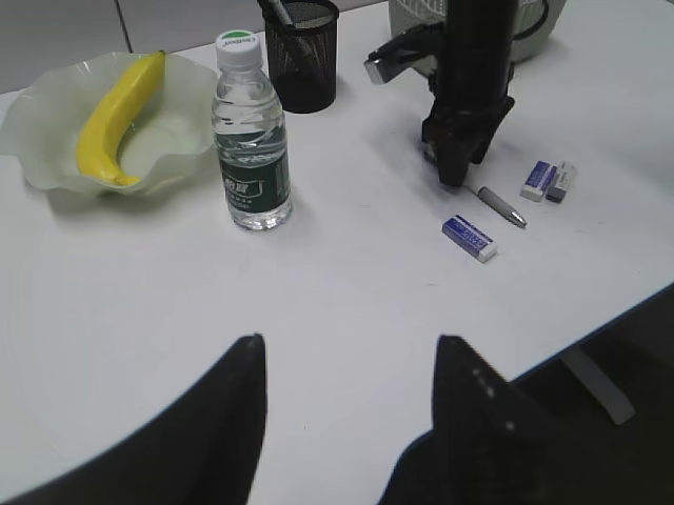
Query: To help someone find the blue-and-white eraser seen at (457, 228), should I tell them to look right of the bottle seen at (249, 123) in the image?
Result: yes
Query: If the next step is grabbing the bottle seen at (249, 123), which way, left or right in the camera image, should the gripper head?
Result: left
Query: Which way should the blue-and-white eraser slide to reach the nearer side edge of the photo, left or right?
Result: right
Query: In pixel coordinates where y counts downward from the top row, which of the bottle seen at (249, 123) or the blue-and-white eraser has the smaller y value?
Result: the bottle
